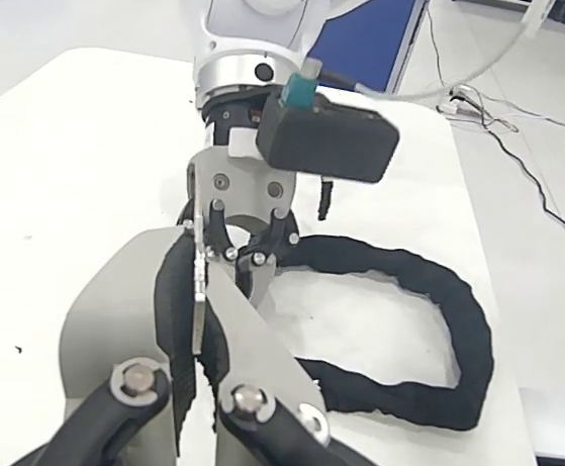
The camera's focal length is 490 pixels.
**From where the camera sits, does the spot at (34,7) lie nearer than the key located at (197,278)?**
Nope.

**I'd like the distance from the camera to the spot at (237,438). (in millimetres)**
Roughly 83 mm.

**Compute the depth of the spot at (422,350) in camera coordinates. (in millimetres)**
Roughly 389 mm.

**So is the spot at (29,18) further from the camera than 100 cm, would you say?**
Yep.

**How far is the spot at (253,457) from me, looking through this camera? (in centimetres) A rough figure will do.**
Roughly 8 cm.

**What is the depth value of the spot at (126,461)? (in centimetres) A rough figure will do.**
Roughly 8 cm.

